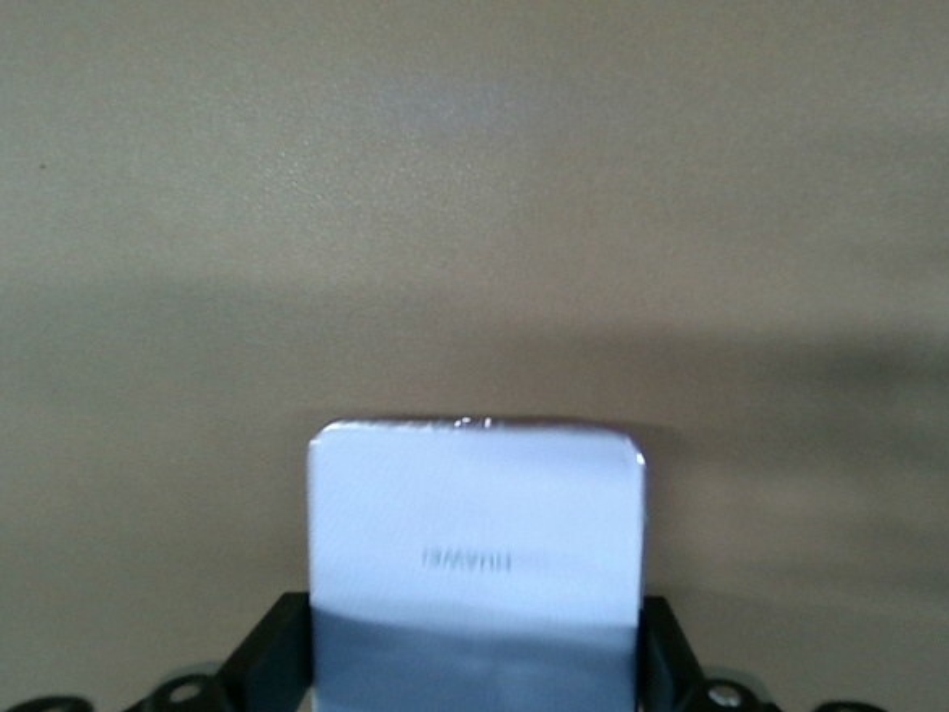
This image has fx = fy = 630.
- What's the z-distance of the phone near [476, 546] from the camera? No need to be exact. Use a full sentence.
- From the viewpoint of this photo, the phone near [476, 546] is 13 centimeters away.
